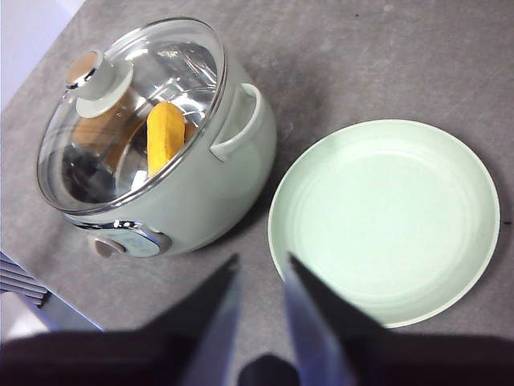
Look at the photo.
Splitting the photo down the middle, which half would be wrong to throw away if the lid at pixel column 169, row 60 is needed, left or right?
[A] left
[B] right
[A] left

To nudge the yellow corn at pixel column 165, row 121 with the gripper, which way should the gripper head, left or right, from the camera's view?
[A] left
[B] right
[A] left

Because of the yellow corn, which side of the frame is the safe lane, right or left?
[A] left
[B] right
[B] right

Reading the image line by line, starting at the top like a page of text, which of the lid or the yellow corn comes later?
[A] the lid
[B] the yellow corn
[B] the yellow corn

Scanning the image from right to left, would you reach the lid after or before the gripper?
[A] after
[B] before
[A] after

